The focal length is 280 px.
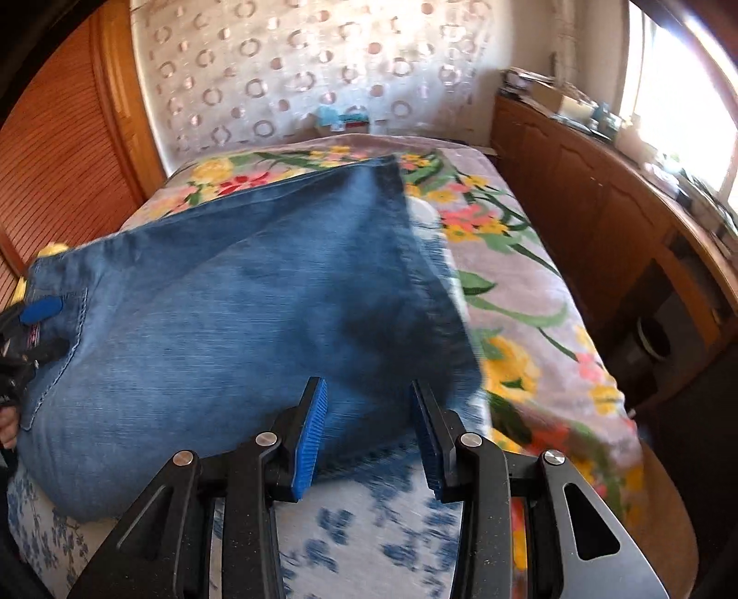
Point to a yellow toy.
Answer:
[50, 251]

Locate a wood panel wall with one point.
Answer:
[60, 152]

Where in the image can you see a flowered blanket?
(521, 285)

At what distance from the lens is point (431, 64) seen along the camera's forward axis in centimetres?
156.8

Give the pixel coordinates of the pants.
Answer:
(239, 313)

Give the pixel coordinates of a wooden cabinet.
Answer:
(614, 198)
